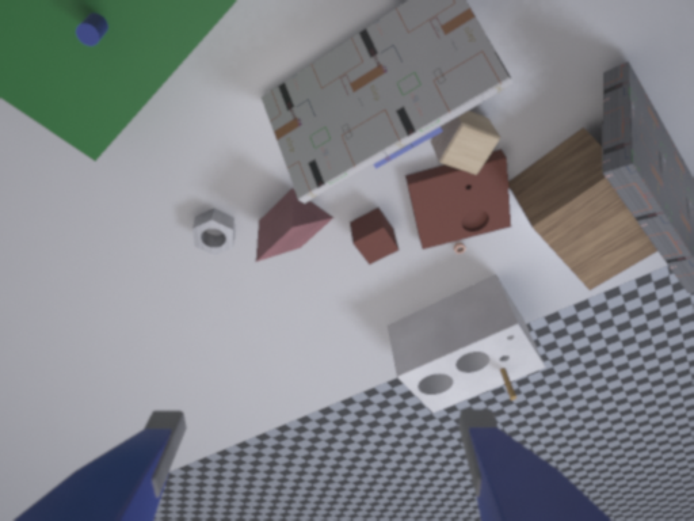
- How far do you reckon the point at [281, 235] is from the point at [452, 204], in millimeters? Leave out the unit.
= 144
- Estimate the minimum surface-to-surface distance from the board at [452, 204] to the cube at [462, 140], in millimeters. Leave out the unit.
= 4
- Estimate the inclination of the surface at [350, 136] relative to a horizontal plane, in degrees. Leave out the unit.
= 58
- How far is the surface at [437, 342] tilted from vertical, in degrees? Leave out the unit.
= 0
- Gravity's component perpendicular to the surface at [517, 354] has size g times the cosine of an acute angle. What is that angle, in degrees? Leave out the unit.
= 0
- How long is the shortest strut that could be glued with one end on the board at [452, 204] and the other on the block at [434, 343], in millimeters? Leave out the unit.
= 67
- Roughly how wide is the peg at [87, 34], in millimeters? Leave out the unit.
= 11
